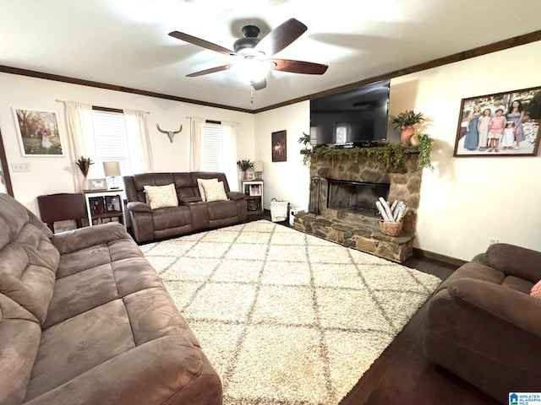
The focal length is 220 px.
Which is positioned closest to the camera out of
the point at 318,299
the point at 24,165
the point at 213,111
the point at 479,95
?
the point at 318,299

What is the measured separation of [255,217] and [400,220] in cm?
280

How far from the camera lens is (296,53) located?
255cm

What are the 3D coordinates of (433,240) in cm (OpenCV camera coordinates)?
(210, 50, 289)

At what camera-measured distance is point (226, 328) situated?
1652mm

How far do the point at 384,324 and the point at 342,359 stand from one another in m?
0.51

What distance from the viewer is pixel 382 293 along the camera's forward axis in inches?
82.1

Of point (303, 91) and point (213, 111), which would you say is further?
point (213, 111)

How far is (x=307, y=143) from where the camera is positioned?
162 inches

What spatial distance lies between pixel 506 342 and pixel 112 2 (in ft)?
10.8

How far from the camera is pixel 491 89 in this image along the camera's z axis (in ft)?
7.63

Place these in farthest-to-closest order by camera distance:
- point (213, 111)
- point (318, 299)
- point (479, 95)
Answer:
1. point (213, 111)
2. point (479, 95)
3. point (318, 299)

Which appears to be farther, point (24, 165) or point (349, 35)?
point (24, 165)

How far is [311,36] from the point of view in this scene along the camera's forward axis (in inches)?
86.3

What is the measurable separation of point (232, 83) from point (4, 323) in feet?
11.5

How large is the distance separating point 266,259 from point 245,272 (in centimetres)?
41

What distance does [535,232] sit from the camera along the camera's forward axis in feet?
7.30

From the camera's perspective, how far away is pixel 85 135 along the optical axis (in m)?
3.51

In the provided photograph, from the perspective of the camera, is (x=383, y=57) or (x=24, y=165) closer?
(x=383, y=57)

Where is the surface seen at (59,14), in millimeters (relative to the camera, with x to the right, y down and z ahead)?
(-1768, -1576, 1880)

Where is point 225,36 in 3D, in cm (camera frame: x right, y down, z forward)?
(-45, -163, 221)

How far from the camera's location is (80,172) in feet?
11.7

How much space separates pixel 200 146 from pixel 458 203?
172 inches
